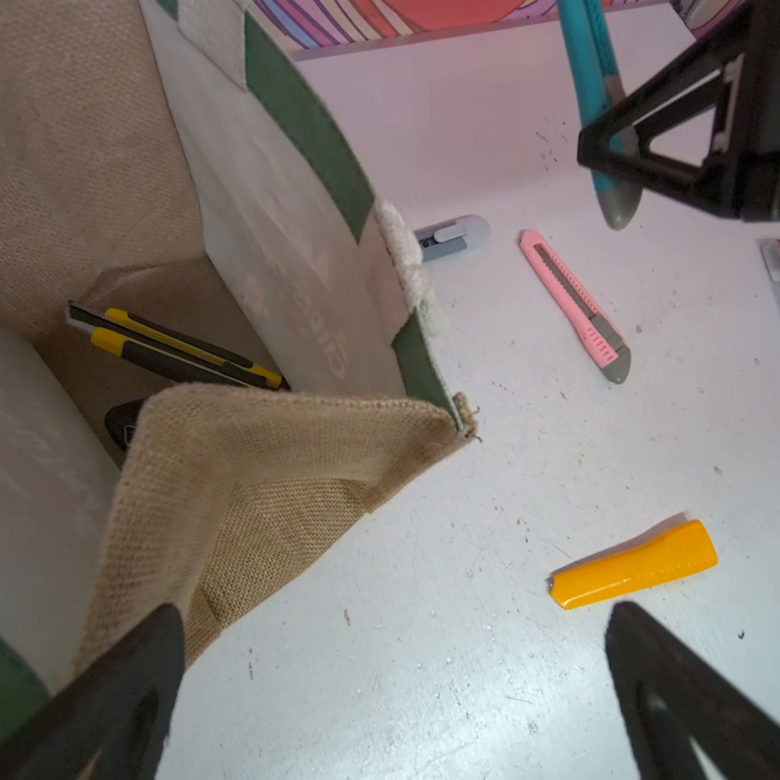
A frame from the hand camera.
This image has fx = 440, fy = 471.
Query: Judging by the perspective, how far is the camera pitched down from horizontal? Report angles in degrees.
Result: 70
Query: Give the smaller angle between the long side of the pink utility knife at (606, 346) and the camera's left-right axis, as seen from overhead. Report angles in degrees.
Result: 62
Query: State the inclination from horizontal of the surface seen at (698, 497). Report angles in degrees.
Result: 0
